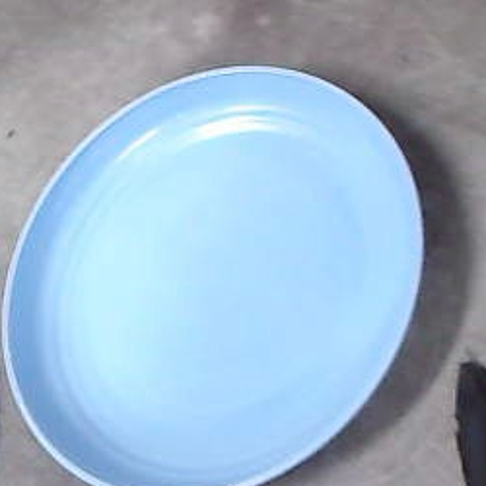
<question>The blue plate is how far from the camera? Answer in a sentence.</question>
<answer>The camera is 39.5 cm from the blue plate.</answer>
<question>In this image, is the blue plate narrower than 30 cm?</question>
<answer>yes</answer>
